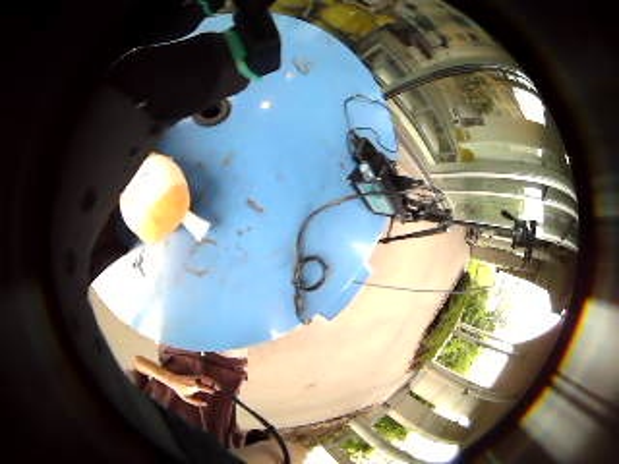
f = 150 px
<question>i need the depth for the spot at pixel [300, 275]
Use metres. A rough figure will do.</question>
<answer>0.30 m</answer>
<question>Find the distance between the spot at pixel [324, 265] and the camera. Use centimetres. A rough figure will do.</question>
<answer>33 cm</answer>
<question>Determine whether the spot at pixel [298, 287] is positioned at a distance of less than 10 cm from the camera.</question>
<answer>no</answer>
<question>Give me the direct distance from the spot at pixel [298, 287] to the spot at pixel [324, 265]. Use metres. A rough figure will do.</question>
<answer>0.08 m</answer>
